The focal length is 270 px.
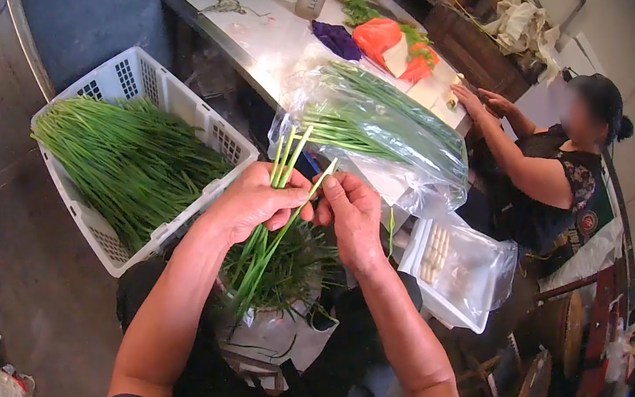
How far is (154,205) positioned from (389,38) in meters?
0.718

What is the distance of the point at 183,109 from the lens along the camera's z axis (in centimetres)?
51.5

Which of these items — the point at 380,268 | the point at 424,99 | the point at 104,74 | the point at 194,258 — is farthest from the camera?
the point at 424,99

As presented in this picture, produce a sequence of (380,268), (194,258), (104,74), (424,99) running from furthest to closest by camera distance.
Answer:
(424,99) → (104,74) → (380,268) → (194,258)

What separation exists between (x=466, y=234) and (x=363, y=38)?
1.975 feet

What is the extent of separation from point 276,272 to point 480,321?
60.7cm

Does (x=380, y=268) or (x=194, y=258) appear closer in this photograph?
(x=194, y=258)

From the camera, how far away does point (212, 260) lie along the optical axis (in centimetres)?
27.1

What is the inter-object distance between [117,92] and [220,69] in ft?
1.219

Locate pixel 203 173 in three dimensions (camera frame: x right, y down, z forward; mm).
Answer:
(-238, -52, 521)

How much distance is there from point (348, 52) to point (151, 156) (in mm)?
529

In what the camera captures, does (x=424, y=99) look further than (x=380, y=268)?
Yes

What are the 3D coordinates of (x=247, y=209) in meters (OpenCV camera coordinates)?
(-0.072, 0.012, 0.267)

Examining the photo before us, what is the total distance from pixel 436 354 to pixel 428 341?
3.0cm

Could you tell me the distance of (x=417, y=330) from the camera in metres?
0.302

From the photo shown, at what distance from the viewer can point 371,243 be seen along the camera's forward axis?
0.306 meters

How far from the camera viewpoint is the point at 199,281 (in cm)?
26.4

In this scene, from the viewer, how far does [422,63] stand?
0.700 m

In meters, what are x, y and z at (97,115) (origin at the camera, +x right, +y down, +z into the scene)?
(-0.461, -0.176, 0.402)

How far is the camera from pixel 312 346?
78.9 centimetres

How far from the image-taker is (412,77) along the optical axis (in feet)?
2.222

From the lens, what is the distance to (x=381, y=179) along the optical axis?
1.563 feet
